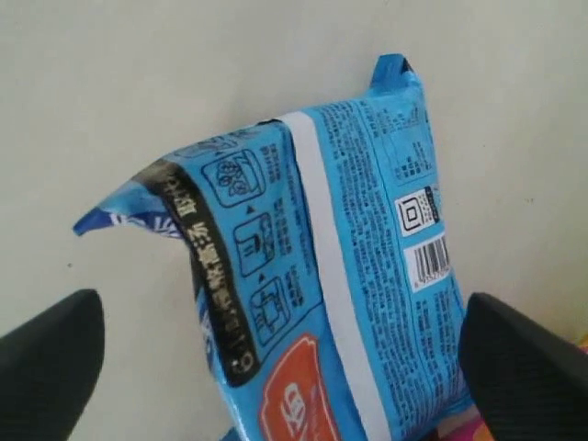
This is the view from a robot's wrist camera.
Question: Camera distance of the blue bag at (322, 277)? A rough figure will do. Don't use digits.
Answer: Fifteen centimetres.

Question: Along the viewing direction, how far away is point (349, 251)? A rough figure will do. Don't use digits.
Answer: Fifteen centimetres.

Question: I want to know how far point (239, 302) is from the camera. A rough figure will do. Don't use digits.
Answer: Twelve centimetres.

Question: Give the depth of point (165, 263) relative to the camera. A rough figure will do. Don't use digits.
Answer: Eighteen centimetres.

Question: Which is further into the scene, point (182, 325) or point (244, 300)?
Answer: Point (182, 325).

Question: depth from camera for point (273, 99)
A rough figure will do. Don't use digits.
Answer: Twenty centimetres.

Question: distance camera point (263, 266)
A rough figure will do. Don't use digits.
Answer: Thirteen centimetres.

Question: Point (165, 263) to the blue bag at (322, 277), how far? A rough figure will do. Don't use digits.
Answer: Seven centimetres.

